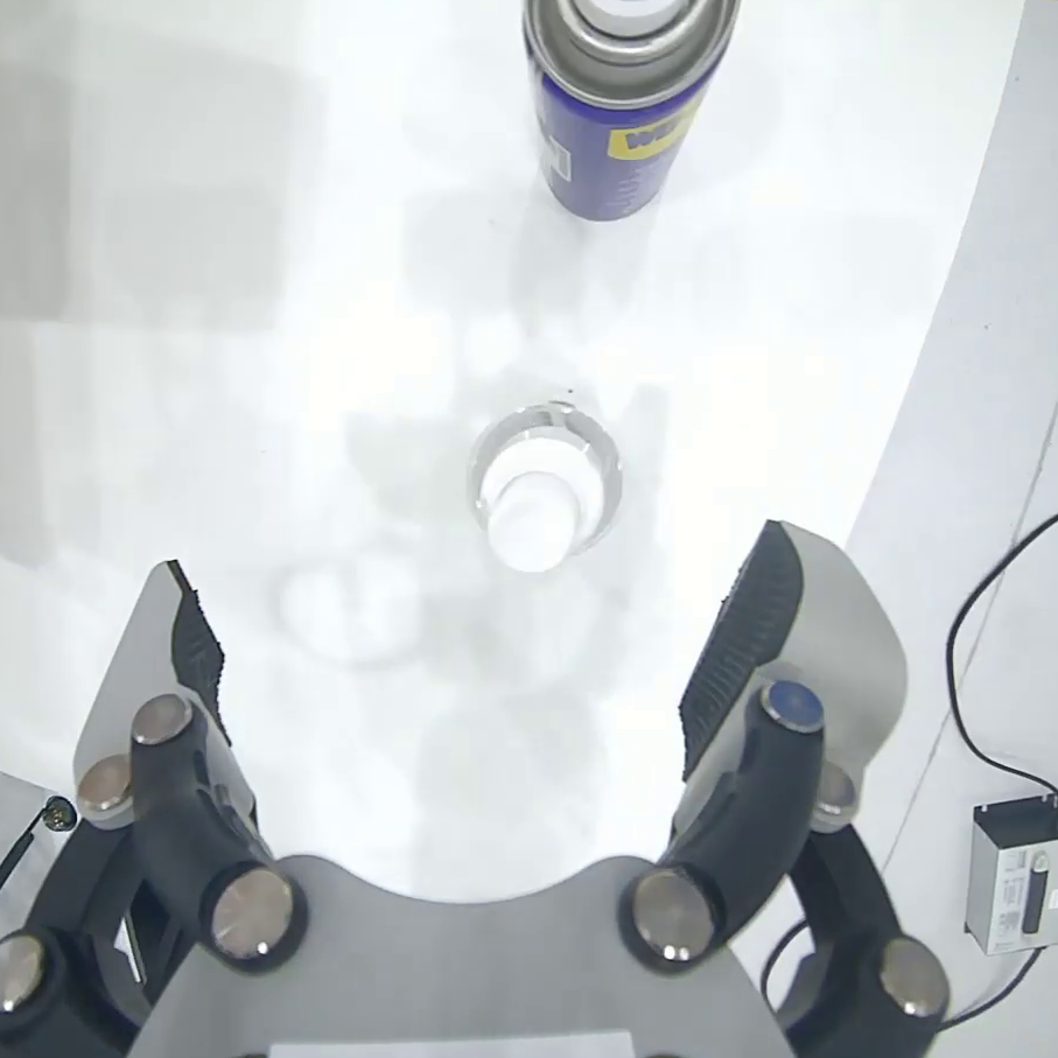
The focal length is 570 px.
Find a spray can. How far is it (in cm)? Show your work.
Pixel: (629, 64)
Opposite edges: (527, 55), (723, 55)
Apparent size = 723 - 527 = 196 px
Physical size ~ 3.8 cm
Depth = focal length * physical size / apparent size = 570 * 3.8 / 196 = 11.1 cm
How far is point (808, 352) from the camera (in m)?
0.19
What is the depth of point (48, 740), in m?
0.31
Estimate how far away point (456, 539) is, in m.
0.24
